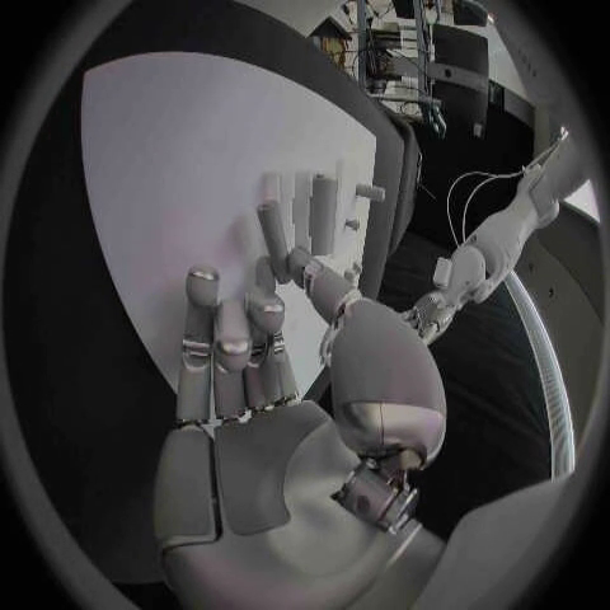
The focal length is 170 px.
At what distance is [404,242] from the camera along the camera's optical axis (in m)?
1.88

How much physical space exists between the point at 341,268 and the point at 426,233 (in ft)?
7.87

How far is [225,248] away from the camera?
10.5 cm

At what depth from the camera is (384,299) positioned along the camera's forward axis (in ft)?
4.17

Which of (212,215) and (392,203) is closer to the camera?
(212,215)

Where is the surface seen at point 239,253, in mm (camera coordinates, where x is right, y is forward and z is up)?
(-43, 115, 29)

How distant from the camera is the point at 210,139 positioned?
0.232ft

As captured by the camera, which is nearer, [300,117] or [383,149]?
[300,117]

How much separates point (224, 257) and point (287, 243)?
0.06 m

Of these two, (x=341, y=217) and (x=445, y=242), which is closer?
(x=341, y=217)

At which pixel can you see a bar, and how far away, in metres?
(273, 229), 0.105 metres

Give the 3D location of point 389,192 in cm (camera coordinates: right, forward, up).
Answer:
(26.6, 43.0, 26.7)

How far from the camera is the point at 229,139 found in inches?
3.10

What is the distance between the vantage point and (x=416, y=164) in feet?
3.20

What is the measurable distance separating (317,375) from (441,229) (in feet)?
7.71

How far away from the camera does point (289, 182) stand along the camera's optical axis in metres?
0.13

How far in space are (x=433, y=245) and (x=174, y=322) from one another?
2.60 m

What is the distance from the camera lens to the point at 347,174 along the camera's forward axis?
0.631 ft
